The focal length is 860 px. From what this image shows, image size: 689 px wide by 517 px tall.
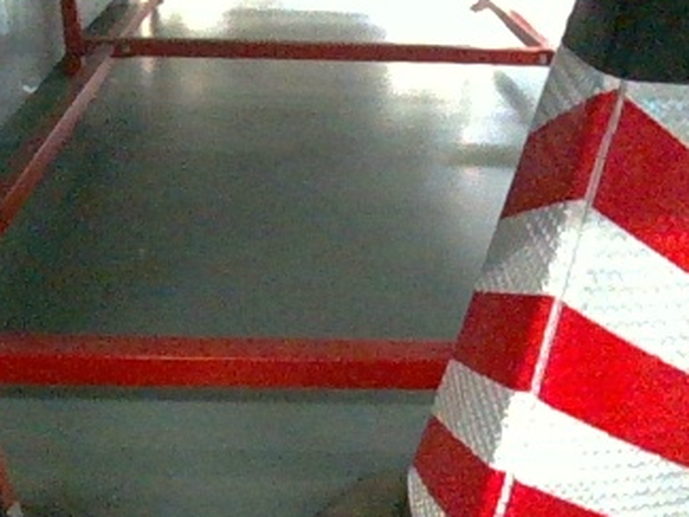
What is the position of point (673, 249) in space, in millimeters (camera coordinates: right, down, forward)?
(193, -4, 516)

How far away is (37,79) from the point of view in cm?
184.0

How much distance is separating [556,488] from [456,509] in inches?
3.42

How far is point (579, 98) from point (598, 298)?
11.8cm

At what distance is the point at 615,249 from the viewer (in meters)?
0.512

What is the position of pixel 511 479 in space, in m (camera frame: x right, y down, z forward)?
(0.110, 0.147, 0.563)

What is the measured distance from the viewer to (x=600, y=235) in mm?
509

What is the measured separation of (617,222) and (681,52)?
9.7 cm

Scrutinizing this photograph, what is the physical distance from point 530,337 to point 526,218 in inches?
3.09

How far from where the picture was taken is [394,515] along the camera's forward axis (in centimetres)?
80.8

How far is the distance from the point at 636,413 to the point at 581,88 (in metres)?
0.208

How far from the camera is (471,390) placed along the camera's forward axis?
2.042 feet

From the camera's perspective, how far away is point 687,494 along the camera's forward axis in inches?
22.80

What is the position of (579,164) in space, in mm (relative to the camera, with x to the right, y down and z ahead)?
(134, -53, 504)

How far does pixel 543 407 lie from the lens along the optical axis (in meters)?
0.544

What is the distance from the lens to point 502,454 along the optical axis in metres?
0.565

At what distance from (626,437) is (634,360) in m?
0.056

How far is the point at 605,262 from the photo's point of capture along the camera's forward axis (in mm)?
514
